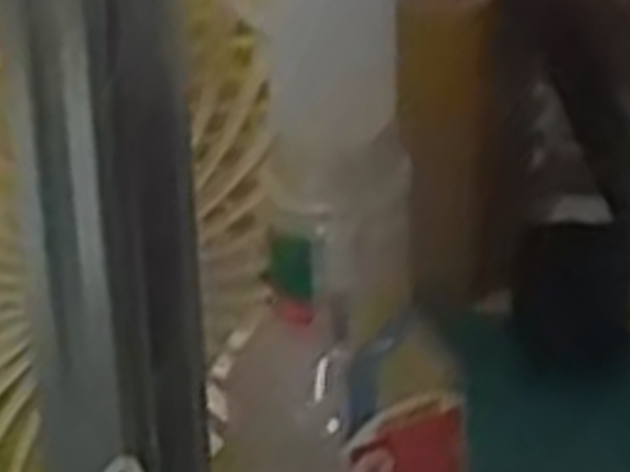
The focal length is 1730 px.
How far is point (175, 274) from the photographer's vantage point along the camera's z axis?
35.6 cm

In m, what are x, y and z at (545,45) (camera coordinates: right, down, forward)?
(0.119, -0.098, 0.910)

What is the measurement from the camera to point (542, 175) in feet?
3.145

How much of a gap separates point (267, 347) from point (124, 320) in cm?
17.2

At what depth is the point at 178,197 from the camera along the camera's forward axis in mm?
351

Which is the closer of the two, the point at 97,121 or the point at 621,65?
the point at 97,121

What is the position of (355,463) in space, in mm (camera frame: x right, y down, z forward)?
(12, 65, 493)

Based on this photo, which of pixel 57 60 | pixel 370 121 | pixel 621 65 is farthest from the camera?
pixel 621 65

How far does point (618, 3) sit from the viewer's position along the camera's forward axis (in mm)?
918

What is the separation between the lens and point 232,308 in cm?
55.7

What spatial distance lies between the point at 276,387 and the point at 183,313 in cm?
15.0

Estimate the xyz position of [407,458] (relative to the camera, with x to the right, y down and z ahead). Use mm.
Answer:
(27, 64, 497)

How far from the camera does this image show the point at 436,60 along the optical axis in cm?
76.8

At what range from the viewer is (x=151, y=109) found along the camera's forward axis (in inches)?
12.83

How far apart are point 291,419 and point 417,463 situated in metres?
0.039

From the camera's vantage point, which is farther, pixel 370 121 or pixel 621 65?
pixel 621 65

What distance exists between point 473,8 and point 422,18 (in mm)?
25

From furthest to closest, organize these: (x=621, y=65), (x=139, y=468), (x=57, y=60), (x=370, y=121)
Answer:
1. (x=621, y=65)
2. (x=370, y=121)
3. (x=139, y=468)
4. (x=57, y=60)

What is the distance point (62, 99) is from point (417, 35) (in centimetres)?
47.2

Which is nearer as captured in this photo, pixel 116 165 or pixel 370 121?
pixel 116 165

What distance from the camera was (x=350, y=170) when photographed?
48.5cm

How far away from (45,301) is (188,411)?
0.155ft

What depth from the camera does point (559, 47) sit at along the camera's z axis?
2.951 feet
